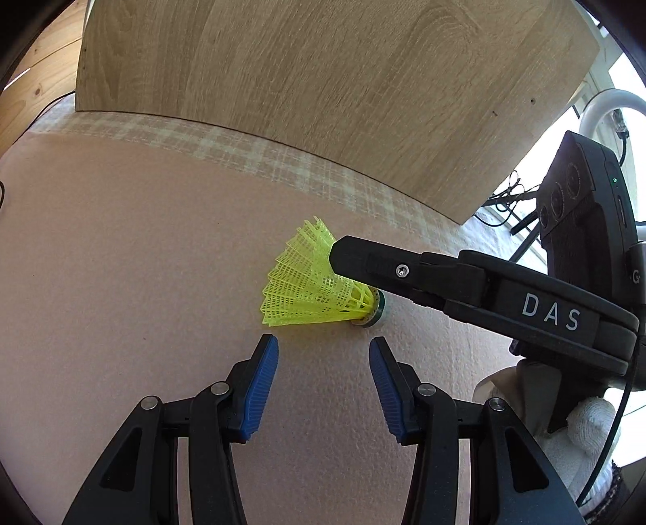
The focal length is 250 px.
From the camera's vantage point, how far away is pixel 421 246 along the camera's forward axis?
0.762ft

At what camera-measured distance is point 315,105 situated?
0.185 metres

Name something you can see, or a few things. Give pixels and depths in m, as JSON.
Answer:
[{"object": "pink foam mat", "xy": [141, 262], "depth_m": 0.118}, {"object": "yellow plastic shuttlecock", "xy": [303, 290], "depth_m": 0.120}]

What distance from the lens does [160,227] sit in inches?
5.20

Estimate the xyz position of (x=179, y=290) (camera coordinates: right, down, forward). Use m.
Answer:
(-0.081, 0.008, 0.122)

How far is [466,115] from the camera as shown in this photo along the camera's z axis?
0.589 feet

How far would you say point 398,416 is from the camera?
0.226 feet

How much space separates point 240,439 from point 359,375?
0.097 metres

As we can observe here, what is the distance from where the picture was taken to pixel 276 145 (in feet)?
0.698

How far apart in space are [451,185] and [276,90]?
0.216m

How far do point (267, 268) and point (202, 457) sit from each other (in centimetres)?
11.9

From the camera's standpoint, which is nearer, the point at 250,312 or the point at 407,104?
the point at 250,312

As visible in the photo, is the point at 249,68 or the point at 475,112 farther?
the point at 475,112

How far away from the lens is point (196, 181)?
0.158 metres

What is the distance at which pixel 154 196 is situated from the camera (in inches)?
5.44

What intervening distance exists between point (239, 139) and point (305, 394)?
0.216 m

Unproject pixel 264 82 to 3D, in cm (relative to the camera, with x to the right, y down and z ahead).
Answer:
(-5.2, -16.7, 16.4)
